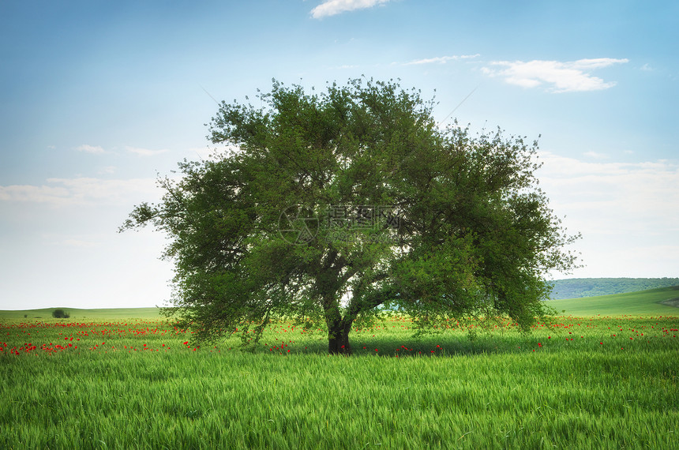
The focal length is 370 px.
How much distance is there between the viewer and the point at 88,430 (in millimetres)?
5914

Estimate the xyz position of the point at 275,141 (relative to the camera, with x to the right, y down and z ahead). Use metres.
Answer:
(-2.29, -3.01, 13.38)

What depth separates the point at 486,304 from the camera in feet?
45.5

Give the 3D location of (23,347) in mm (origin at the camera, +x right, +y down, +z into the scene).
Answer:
(-13897, 5396, 16297)

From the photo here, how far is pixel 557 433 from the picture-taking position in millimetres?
5363

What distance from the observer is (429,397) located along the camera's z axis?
712 cm

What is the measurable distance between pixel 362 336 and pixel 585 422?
16.5m

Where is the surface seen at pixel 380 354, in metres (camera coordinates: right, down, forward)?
(1.71, 5.43, 15.59)

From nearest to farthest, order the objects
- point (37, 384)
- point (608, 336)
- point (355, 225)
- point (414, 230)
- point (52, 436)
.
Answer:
point (52, 436)
point (37, 384)
point (355, 225)
point (414, 230)
point (608, 336)

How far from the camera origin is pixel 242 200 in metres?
15.8

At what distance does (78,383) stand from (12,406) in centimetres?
179

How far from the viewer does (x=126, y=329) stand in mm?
26969

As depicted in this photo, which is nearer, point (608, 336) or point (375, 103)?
point (375, 103)

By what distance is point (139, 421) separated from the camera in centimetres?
617

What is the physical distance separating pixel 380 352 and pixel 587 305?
65617 millimetres

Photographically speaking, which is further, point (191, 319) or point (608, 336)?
point (608, 336)

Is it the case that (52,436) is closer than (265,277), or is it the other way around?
(52,436)

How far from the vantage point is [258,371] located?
10.2m

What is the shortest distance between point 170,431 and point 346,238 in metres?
7.49

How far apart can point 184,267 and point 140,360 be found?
162 inches

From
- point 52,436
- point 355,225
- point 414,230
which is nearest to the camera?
point 52,436

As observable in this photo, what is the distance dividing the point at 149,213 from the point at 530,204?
1649cm

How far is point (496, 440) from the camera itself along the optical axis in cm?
491
